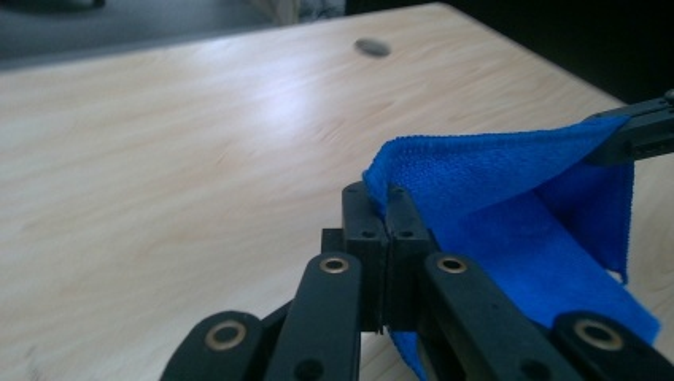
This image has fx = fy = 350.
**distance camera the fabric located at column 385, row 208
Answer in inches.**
The distance from the camera to the fabric located at column 385, row 208 comes out to 3.7 inches.

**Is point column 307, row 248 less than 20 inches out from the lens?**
Yep.

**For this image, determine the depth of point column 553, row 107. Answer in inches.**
Point column 553, row 107 appears at a camera distance of 17.1 inches.

